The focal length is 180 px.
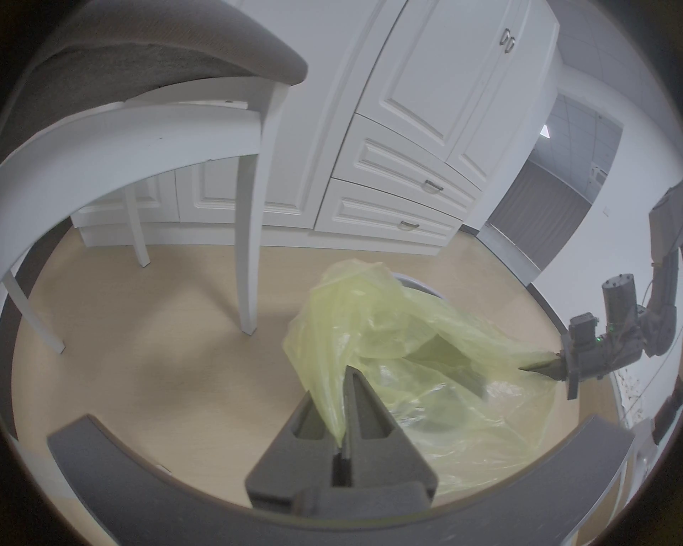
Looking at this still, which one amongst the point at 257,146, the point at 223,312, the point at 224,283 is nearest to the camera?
the point at 257,146

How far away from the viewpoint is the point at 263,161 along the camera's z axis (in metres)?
0.158

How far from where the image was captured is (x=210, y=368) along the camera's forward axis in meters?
0.276

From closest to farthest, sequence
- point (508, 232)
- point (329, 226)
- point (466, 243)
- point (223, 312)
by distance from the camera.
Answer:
1. point (223, 312)
2. point (329, 226)
3. point (466, 243)
4. point (508, 232)

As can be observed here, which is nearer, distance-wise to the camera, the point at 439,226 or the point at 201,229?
the point at 201,229

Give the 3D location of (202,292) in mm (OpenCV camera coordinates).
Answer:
(-334, 46, 380)

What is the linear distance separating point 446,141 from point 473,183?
1.006 feet

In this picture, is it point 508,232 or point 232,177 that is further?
point 508,232

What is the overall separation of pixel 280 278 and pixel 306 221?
0.641 ft

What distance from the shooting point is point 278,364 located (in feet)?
1.103

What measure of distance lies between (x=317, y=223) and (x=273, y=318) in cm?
32.5

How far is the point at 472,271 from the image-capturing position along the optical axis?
1127 millimetres

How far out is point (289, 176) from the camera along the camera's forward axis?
0.437m

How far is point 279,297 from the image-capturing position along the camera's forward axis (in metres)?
0.459

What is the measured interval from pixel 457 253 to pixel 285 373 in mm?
1404

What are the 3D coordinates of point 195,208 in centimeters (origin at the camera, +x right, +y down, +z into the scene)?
(-38.4, -17.3, 39.0)

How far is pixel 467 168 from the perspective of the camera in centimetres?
60.5

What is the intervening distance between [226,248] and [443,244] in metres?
1.033

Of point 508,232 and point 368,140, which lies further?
point 508,232

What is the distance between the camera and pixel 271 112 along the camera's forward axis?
126 millimetres

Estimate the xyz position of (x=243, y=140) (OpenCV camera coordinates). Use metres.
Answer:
(-0.080, -0.108, 0.119)

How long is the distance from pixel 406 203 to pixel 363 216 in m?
0.177

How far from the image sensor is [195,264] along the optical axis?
42.6 cm
